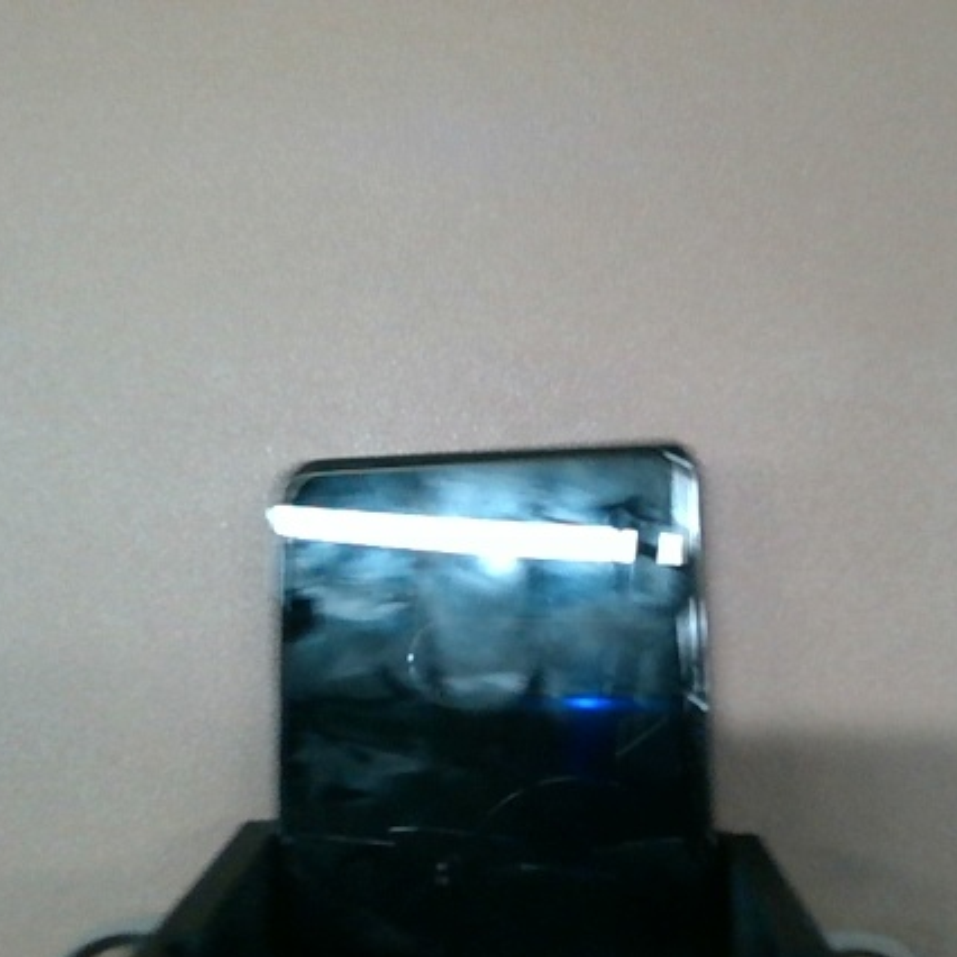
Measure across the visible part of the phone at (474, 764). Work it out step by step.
Real span: about 6.9 cm
Edges: (282, 769), (709, 760)
Span in pixels = sqrt((709 - 282)^2 + (769 - 760)^2) = 427 px
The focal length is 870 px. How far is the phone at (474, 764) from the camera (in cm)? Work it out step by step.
Depth = focal length * real span / span in pixels = 870 * 6.9 / 427 = 14.1 cm
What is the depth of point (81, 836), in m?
0.156
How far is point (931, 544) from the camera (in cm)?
15.5
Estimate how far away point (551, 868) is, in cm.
13.7
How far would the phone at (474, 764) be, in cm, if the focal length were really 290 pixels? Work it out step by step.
Depth = focal length * real span / span in pixels = 290 * 6.9 / 427 = 4.7 cm
